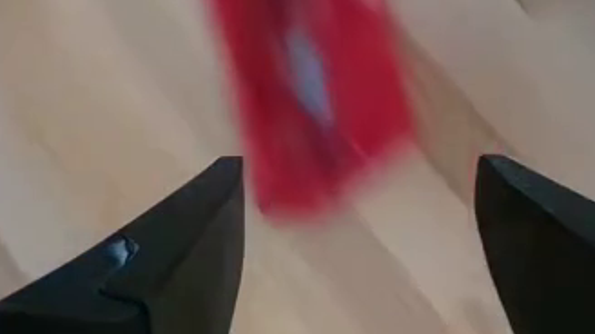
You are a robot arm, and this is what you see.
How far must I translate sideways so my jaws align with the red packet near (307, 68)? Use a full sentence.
Measured left/right from the fingertips, the red packet near (307, 68) sits 1.5 cm left.

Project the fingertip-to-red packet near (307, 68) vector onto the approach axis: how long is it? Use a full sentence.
Counting only the direction the gripper points, the red packet near (307, 68) is ahead of the jaw tips by 10.2 cm.

